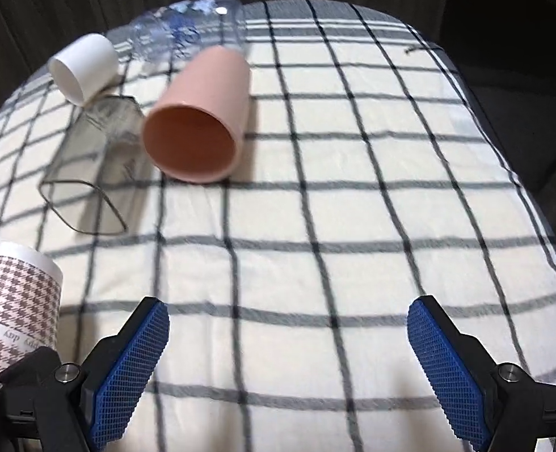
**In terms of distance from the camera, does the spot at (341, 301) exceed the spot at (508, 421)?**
yes

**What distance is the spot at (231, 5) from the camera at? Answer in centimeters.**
30.3

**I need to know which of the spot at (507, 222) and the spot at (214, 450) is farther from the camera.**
spot at (507, 222)

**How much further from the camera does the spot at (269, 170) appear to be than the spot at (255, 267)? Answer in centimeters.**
4.3

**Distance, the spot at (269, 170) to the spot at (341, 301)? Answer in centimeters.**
11.7

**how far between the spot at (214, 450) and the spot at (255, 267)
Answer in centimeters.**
11.9

